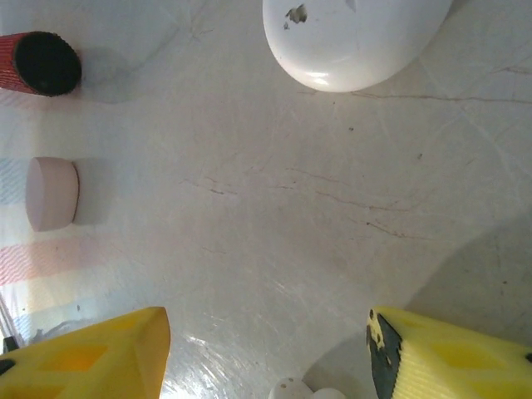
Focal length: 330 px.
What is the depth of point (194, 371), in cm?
16.1
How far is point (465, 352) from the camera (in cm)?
6.9
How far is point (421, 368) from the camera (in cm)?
6.2
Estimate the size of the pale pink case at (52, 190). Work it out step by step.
True span: about 5.5 cm
Opposite edges: (52, 157), (52, 229)
Apparent span = 229 - 157 = 72 px
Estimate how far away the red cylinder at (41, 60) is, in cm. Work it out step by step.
True span: about 3.7 cm
Opposite edges: (41, 32), (41, 95)
Apparent span = 95 - 32 = 63 px
Depth = focal length * true span / apparent span = 330 * 3.7 / 63 = 19.4 cm
